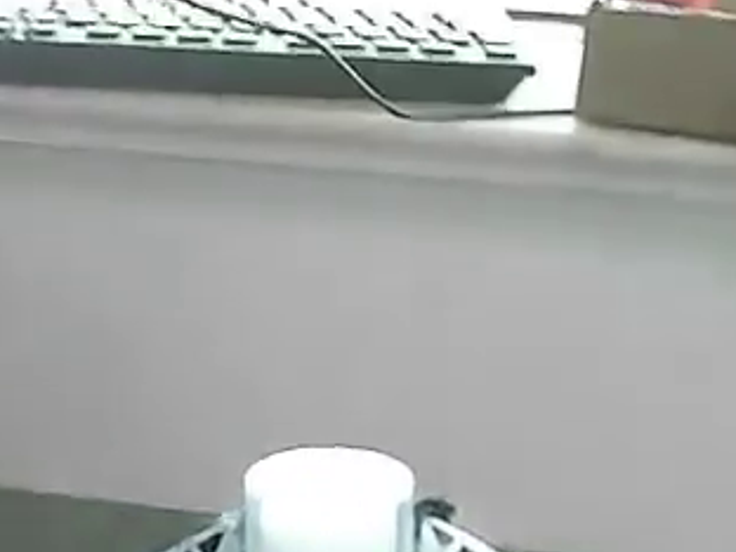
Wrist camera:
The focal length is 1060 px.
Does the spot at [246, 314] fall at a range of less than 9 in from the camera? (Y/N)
N.
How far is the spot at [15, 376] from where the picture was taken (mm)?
Close to 590 mm.
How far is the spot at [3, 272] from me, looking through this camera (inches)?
22.2 in from the camera.
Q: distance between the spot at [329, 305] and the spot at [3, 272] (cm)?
I get 17.6 cm.
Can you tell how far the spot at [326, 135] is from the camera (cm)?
Approximately 49.9 cm.
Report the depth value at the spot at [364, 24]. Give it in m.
0.547 m.
